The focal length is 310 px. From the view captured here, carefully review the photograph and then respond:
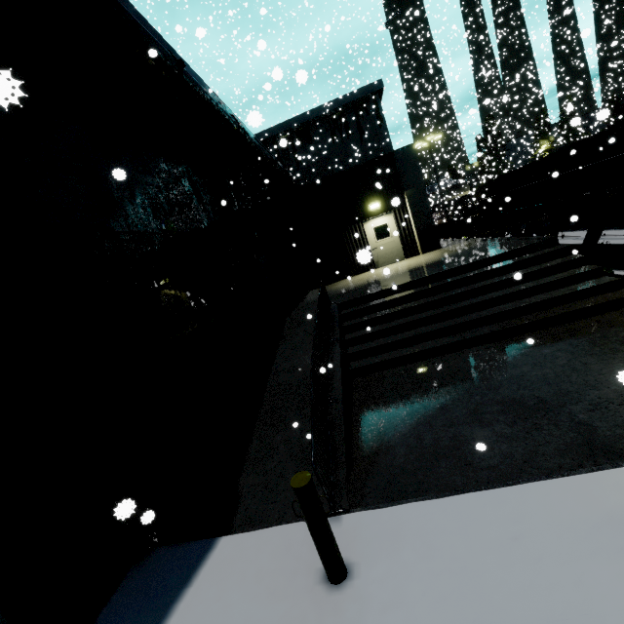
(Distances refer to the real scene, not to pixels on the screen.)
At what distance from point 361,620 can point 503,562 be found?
1.37 m

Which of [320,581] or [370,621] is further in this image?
[320,581]

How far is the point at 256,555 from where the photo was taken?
12.3 feet

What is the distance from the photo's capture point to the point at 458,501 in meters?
3.54

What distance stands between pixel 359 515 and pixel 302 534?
0.73 meters

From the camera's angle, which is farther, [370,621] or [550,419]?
[550,419]

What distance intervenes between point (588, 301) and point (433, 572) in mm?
7058

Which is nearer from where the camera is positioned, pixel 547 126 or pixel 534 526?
pixel 534 526

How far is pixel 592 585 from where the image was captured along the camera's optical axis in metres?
2.45

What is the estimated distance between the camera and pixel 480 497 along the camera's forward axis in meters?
3.49

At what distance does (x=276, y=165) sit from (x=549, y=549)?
1917 centimetres

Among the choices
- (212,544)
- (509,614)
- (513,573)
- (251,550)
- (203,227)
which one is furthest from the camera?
(203,227)

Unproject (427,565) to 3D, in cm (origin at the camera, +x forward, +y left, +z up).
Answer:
(300, -111, -243)

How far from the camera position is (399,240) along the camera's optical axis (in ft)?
51.4

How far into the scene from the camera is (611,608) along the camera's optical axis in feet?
7.51

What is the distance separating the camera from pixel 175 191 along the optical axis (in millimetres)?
9312

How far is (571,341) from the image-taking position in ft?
20.0

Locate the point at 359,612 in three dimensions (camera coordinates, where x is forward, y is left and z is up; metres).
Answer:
(2.80, -0.42, -2.70)

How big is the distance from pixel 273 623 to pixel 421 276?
345 inches

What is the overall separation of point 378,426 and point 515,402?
2205mm

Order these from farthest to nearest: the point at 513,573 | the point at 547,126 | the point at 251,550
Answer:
the point at 547,126
the point at 251,550
the point at 513,573

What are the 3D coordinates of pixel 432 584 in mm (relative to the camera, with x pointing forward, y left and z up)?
(2818, -1088, -2462)

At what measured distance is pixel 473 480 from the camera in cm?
383
